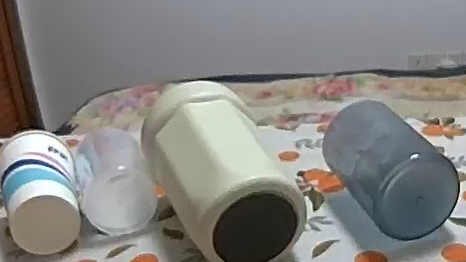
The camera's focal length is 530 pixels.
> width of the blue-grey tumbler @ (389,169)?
Around 6.3 cm
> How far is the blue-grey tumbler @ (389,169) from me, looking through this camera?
Around 31.5 cm
